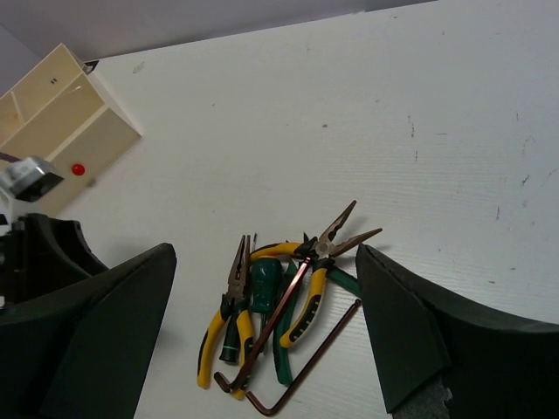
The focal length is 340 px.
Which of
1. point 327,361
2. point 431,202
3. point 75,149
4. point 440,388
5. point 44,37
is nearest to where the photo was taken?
point 440,388

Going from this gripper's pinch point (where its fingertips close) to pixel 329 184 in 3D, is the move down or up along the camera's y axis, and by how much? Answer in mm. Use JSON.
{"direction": "up", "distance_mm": 53}

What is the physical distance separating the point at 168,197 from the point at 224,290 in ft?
0.603

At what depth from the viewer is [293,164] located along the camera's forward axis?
1.461 feet

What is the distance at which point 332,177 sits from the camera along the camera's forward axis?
415 mm

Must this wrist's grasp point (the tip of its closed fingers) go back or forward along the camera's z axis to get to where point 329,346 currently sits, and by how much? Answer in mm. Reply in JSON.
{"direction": "forward", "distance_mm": 182}

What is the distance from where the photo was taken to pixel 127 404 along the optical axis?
0.105 metres

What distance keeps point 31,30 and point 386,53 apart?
0.791 metres

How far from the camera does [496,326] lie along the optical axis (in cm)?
6.4

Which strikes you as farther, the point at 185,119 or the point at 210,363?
the point at 185,119

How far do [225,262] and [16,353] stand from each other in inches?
14.17

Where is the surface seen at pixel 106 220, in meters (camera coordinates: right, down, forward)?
(-0.274, 0.009, 0.536)

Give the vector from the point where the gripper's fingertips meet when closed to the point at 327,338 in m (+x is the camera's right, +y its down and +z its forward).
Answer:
(0.053, 0.104, 0.184)

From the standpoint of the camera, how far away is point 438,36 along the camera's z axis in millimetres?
449

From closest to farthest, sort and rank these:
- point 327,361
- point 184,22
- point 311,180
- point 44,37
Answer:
1. point 327,361
2. point 311,180
3. point 184,22
4. point 44,37

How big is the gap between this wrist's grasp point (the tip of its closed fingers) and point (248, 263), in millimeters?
234

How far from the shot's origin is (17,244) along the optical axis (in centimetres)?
31.0

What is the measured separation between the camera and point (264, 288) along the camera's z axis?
0.355 meters

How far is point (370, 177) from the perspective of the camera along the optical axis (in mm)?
395

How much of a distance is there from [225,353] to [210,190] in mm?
223

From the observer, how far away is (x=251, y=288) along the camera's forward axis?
36.9 centimetres

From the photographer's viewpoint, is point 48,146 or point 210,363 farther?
point 48,146

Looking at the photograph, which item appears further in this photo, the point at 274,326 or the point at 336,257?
the point at 336,257

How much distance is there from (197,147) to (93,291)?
1.521 ft

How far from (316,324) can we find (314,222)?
115 mm

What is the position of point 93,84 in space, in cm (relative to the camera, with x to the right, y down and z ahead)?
(-34.1, -24.0, 62.1)

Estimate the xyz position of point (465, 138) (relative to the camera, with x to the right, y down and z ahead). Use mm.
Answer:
(204, -84, 373)
